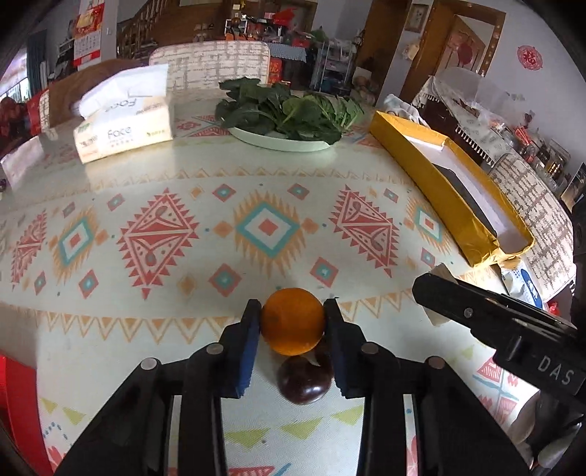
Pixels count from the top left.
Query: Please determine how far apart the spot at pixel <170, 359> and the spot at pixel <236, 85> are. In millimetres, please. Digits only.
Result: 344
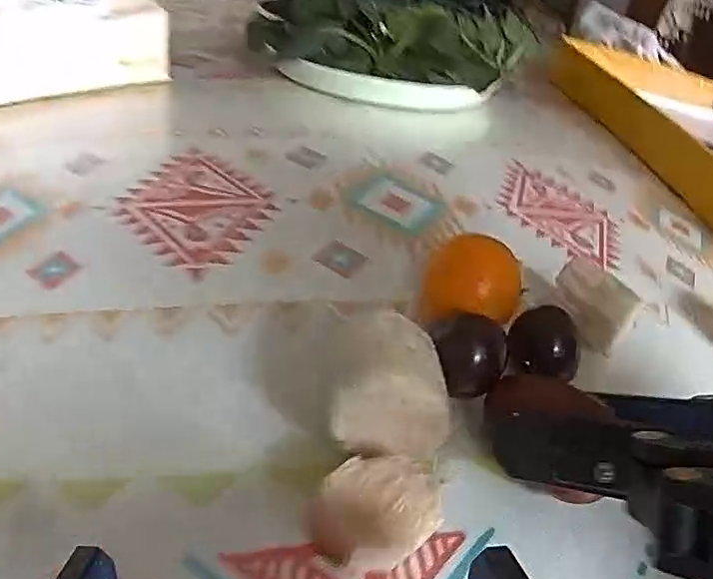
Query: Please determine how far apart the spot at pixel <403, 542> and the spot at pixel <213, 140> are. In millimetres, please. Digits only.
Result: 247
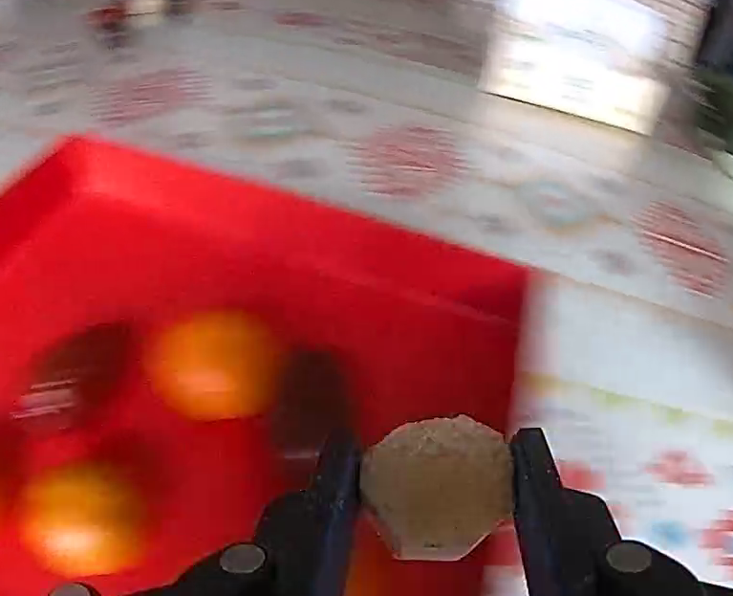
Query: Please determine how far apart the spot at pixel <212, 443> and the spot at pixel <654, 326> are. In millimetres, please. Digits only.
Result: 218
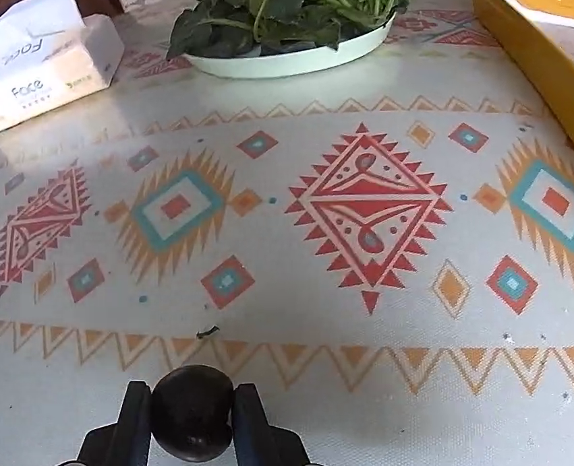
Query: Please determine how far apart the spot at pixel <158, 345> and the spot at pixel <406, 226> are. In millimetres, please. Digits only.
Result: 110
